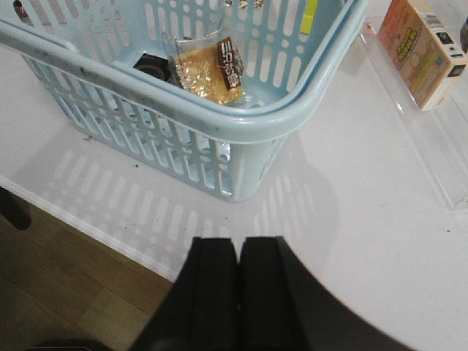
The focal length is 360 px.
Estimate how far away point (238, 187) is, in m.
0.355
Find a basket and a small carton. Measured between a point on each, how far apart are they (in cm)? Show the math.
Basket: at (91, 44), depth: about 44.4 cm
Small carton: at (429, 61), depth: about 44.6 cm
Difference across the image: about 41.4 cm
Depth difference = 44.6 - 44.4 = 0.2 cm
Straight-line distance = sqrt(difference across the image^2 + depth difference^2) = sqrt(41.4^2 + 0.2^2) = 41.4 cm
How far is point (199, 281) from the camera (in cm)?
9.0
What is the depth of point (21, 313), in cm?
108.6
